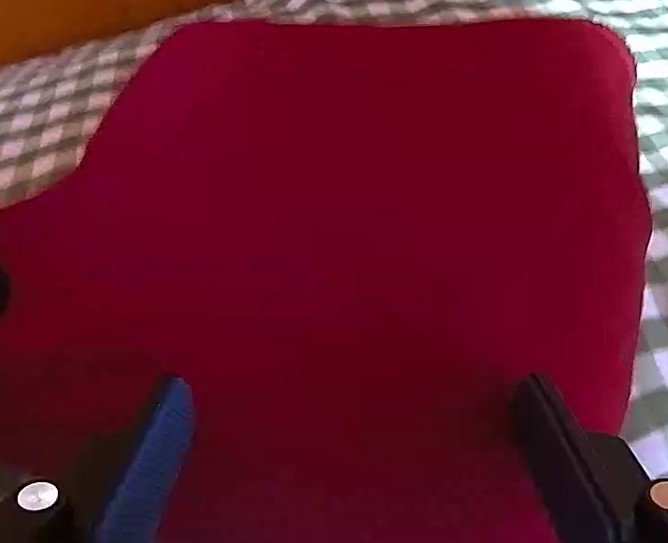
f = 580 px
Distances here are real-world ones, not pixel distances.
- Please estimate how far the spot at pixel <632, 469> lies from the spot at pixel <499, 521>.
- roughly 40mm
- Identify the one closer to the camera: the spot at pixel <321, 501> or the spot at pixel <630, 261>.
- The spot at pixel <321, 501> is closer to the camera.
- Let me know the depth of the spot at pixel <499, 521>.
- It's roughly 112mm from the lens.
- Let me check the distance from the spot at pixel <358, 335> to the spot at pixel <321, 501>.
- They're about 43mm apart.
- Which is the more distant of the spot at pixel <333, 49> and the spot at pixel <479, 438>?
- I think the spot at pixel <333, 49>.
